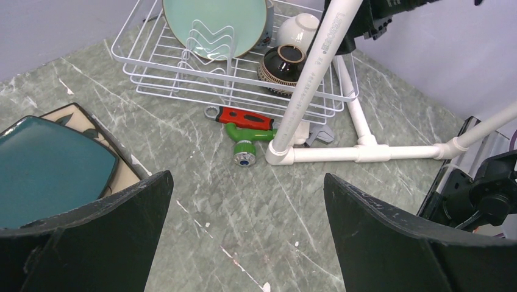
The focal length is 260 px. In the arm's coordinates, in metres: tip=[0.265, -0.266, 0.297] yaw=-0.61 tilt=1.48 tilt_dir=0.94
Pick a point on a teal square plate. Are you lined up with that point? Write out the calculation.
Teal square plate: at (58, 164)
Spot straight below the gripper: (220, 265)
Offset right in the image ~ -0.252 m
Offset up in the image ~ 0.123 m
Image right, in the arm's axes = (cos(yaw), sin(yaw)) = (cos(-0.61), sin(-0.61)) = (0.820, -0.573)
Image up, in the arm's axes = (-sin(yaw), cos(yaw)) = (0.573, 0.820)
Move = offset right * image right + offset up * image up = -0.252 * (0.820, -0.573) + 0.123 * (0.573, 0.820) = (-0.136, 0.245) m
Goal = tip + move = (0.265, -0.266) + (-0.136, 0.245) = (0.129, -0.021) m
Distance to move = sqrt((-0.136)**2 + 0.245**2) = 0.280 m
Lined up (within 0.02 m)? 0.280 >= 0.02, so no
